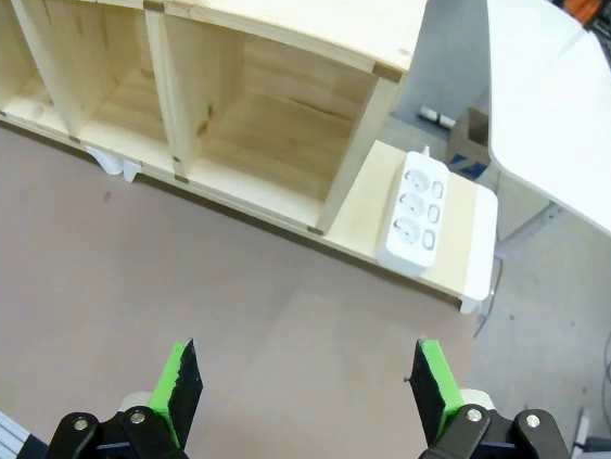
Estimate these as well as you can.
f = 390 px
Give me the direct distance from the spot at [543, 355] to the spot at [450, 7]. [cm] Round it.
around 261 centimeters
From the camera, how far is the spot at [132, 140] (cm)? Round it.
around 51 centimeters
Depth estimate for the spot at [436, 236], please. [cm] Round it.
around 50 centimeters
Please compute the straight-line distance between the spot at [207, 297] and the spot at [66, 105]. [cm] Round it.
around 33 centimeters
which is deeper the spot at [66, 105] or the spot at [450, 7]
the spot at [450, 7]
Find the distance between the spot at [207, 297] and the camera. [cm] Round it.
around 51 centimeters
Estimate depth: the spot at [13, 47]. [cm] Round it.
around 46 centimeters
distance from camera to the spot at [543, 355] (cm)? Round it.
around 152 centimeters
